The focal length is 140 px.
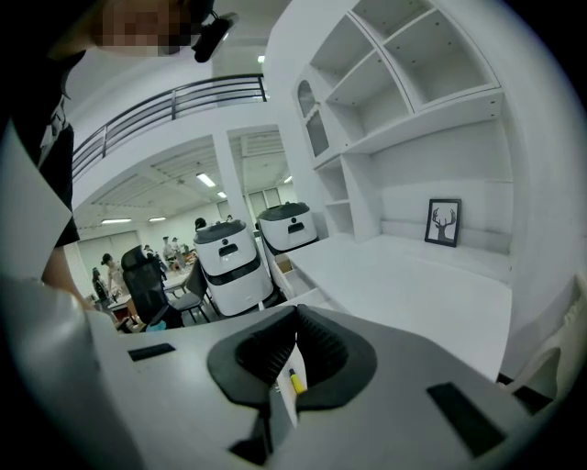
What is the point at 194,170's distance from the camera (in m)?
2.664

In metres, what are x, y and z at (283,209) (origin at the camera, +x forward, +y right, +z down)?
(1.310, -0.126, -0.255)

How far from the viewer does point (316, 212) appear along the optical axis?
1.657 meters

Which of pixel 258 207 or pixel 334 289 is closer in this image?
pixel 334 289

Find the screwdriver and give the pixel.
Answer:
(294,379)

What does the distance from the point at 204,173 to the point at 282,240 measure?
2827 mm

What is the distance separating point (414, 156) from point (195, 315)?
2.855 meters

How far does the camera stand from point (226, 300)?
3.918 ft

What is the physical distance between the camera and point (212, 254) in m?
1.094

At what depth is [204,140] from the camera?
1658mm

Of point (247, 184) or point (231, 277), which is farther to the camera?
point (247, 184)

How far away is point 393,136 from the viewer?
0.464m

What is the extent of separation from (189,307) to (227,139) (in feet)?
7.300

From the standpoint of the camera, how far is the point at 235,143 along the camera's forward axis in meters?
2.306

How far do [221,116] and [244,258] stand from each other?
2149 millimetres

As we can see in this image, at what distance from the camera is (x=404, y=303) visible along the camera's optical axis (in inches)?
12.09

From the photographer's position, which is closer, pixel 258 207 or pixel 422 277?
pixel 422 277

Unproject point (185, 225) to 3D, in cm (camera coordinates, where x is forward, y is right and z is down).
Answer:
(402.2, -380.5, -38.2)
